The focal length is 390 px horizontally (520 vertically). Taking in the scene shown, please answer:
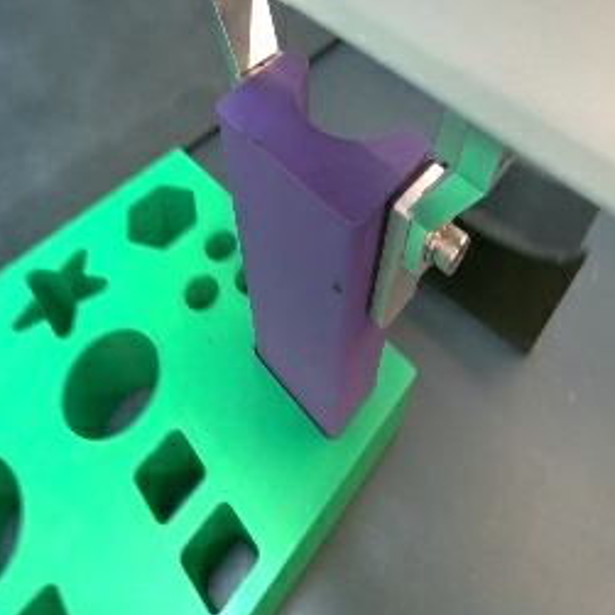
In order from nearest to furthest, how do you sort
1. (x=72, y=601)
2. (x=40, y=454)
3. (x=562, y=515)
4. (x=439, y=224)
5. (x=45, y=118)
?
1. (x=439, y=224)
2. (x=72, y=601)
3. (x=40, y=454)
4. (x=562, y=515)
5. (x=45, y=118)

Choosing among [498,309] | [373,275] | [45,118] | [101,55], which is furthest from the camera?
[101,55]

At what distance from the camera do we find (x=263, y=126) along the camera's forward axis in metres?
0.122

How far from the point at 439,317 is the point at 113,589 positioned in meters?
0.235

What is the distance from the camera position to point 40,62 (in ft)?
1.029

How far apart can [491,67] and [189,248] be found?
0.217m

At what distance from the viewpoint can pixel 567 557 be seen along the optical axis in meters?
0.207

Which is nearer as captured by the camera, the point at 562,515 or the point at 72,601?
the point at 72,601

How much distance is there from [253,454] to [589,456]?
0.203 metres

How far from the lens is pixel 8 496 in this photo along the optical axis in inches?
8.48

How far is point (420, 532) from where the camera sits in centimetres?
21.4

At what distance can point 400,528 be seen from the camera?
215mm

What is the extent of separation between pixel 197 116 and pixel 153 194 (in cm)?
13.1

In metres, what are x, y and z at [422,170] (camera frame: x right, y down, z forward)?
(0.034, -0.031, 0.115)

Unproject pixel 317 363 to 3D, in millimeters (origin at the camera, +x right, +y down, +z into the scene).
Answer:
(4, 18, 160)

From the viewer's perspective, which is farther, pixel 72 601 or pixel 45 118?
pixel 45 118

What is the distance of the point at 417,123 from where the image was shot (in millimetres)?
406

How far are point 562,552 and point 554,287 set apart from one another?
11.1 centimetres

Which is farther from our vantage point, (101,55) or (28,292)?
(101,55)

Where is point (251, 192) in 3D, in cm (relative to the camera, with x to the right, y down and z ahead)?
(-2.0, -3.0, 13.5)

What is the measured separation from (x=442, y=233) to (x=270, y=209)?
0.056 m

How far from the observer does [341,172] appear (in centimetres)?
11.2

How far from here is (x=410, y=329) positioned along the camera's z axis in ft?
0.920
